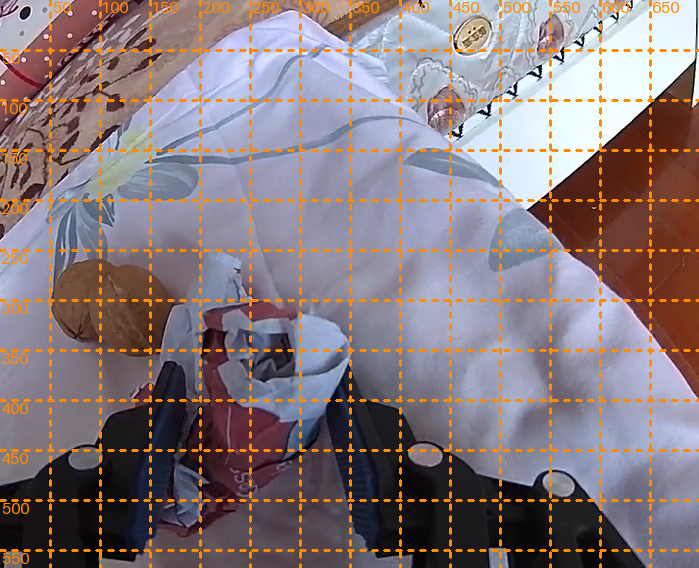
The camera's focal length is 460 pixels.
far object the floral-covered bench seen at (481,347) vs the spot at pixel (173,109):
the spot at pixel (173,109)
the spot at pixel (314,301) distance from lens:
14 centimeters
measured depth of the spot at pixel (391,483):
8 centimeters
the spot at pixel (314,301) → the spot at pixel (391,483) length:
8 centimeters
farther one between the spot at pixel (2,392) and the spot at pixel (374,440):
the spot at pixel (2,392)
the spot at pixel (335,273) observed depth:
15 centimeters
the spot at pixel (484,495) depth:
7 centimeters
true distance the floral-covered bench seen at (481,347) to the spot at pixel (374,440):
4 centimeters
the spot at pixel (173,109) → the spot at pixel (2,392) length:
20 centimeters
